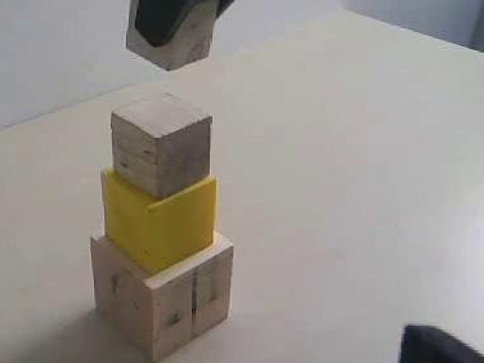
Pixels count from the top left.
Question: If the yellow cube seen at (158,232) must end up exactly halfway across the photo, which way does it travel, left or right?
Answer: right

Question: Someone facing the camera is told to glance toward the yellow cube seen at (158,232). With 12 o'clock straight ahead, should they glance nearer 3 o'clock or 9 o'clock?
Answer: 3 o'clock

